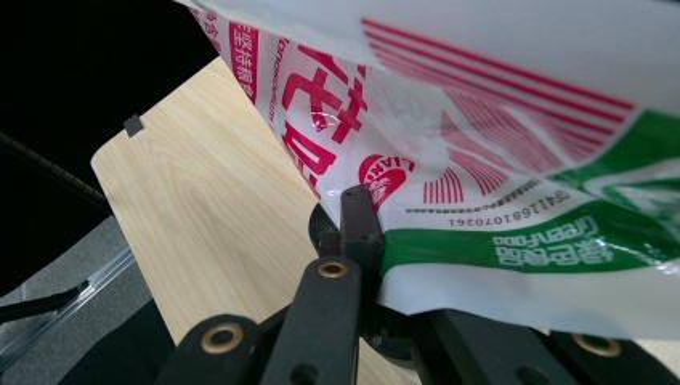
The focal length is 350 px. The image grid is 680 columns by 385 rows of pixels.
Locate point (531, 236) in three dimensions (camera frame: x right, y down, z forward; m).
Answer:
(0.038, 0.009, 0.068)

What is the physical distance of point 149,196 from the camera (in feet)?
1.10

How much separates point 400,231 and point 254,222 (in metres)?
0.20

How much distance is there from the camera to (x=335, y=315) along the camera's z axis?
60 millimetres

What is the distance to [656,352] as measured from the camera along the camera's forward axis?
13.2cm

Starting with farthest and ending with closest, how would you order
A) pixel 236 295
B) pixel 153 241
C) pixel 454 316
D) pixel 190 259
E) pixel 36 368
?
pixel 36 368, pixel 153 241, pixel 190 259, pixel 236 295, pixel 454 316

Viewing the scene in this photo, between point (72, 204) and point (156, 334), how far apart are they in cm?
108.3

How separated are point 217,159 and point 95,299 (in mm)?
1159

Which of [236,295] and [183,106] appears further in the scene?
[183,106]

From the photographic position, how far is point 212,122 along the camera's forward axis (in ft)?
1.24

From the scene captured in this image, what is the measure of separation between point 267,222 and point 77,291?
4.290 feet

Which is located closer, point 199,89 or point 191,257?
point 191,257

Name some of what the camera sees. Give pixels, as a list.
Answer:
- bag (514, 233)

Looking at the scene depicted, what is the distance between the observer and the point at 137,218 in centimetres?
32.0

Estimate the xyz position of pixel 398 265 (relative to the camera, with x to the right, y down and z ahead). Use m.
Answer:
(0.013, 0.016, 0.076)

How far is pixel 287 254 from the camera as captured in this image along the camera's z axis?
9.34 inches

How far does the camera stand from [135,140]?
415mm

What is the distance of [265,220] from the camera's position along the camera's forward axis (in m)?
0.26
